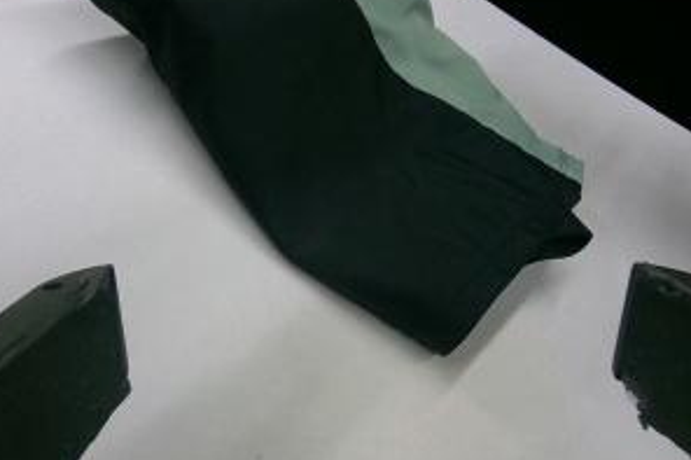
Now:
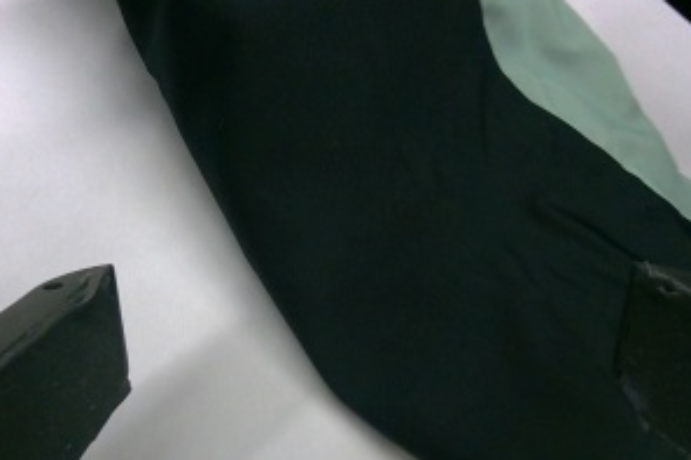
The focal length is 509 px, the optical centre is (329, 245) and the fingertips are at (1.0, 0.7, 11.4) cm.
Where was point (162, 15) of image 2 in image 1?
[169, 38]
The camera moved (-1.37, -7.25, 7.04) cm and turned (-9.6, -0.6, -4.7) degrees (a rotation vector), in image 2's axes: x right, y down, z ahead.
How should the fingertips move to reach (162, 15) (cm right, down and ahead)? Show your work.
Match in image 1: (169, 38)
Lens distortion: small
Corrected for the turn = (169, 38) rotated by (9.6, 0.6, 4.7) degrees = (183, -83)
Parallax in y = -83 - 15 = -98 px
Pixels from centre = -83 - 245 = -328 px
Depth = (focal length * move down - pixels from centre * move ahead) / parallax = (509 * (-7.25) - (-328) * 7.04) / (-98) = (-3690.25 - (-2309.12)) / (-98) = -1381.13 / (-98) = 14.1 cm
Right of the camera = (x - centre x) * depth / focal length = (162 - 329) * 14.1 / 509 = -4.6 cm
Down from the camera = (y - centre y) * depth / focal length = (15 - 245) * 14.1 / 509 = -6.4 cm
From the fingertips = (right, down, depth) - fingertips = (-4.6, -6.4, 14.1) - (1.0, 0.7, 11.4) = (-5.6, -7.1, 2.7) cm
Would the fingertips close on that exact spot? no
